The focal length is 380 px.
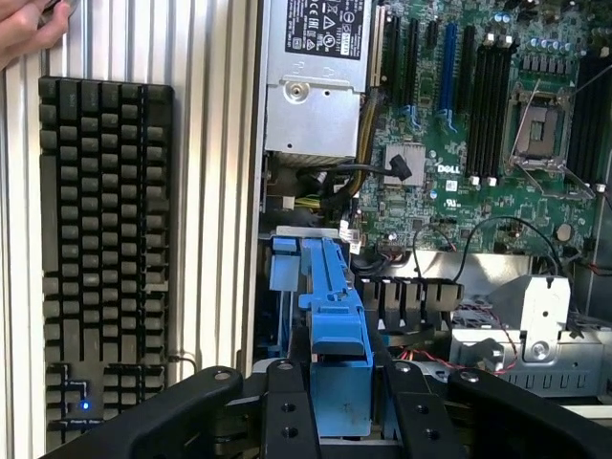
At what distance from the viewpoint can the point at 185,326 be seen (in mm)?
427

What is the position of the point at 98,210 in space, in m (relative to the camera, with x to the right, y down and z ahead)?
(-0.207, -0.023, 0.372)

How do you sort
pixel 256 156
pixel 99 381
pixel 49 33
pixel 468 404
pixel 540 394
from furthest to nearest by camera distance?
pixel 99 381, pixel 540 394, pixel 49 33, pixel 256 156, pixel 468 404

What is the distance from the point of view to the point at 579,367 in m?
0.378

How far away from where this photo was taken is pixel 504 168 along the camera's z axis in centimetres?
42.9

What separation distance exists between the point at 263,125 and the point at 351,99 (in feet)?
0.203

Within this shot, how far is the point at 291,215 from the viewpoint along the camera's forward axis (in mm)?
352

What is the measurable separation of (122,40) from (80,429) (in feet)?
1.361

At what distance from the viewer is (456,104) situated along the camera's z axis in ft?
1.350

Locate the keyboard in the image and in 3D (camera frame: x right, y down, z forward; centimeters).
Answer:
(105, 239), at (-20.0, 0.6, 37.4)

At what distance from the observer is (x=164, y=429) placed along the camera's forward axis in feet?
0.286

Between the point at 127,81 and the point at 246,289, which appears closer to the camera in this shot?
the point at 246,289

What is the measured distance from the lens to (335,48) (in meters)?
0.247

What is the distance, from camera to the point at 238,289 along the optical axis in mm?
425

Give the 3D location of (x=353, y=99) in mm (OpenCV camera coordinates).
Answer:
(32, -90, 253)

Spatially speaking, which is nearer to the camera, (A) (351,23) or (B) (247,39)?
(A) (351,23)

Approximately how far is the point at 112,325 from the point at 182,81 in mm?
265

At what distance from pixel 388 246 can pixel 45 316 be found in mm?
368
